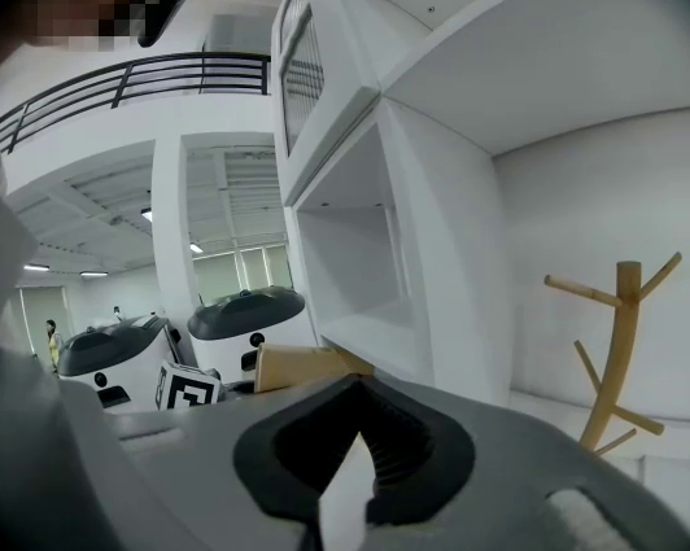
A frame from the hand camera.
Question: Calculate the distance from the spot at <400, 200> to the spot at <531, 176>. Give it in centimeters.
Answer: It's about 24.9 centimeters.

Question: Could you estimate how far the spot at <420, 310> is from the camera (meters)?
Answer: 0.145 meters.

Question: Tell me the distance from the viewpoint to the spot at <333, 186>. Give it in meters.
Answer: Close to 0.279 meters.

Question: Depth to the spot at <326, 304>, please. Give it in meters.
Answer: About 0.384 meters.

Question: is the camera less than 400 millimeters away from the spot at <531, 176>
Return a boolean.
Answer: true

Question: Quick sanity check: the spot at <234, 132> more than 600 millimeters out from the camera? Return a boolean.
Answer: true

